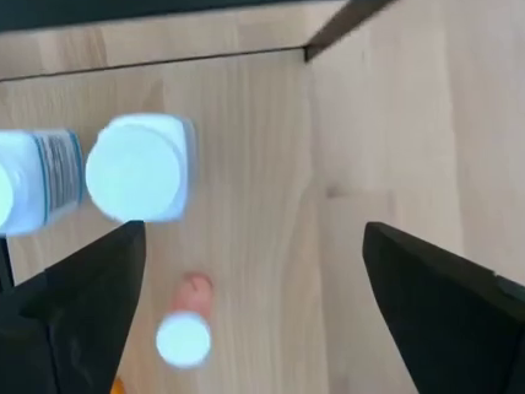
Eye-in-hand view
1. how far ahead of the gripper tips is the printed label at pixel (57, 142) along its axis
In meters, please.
Something like 0.107 meters.
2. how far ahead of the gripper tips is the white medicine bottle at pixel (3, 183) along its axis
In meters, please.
Something like 0.055 meters.
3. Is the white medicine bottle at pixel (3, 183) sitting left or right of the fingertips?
I'd say left.
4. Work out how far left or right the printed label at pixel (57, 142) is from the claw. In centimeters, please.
Maybe 9.7 centimeters left.
